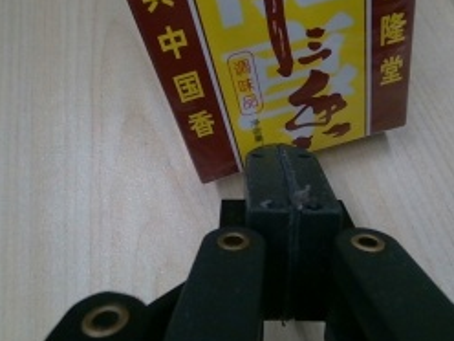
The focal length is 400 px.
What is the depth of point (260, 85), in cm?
9.6
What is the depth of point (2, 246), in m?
0.118
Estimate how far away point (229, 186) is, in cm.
11.8
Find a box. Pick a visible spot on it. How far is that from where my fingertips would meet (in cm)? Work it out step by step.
Where the fingertips would meet: pixel (269, 170), depth ~ 11.2 cm
Box: pixel (271, 6), depth ~ 8.5 cm
Ahead = object depth - fingertip depth = 8.5 - 11.2 = -2.7 cm
Right of the fingertips ~ -0.2 cm
Down from the fingertips ~ -3.6 cm
Distance = sqrt(ahead**2 + right**2 + down**2) = sqrt((-2.7)**2 + (-0.2)**2 + (-3.6)**2) = 4.5 cm
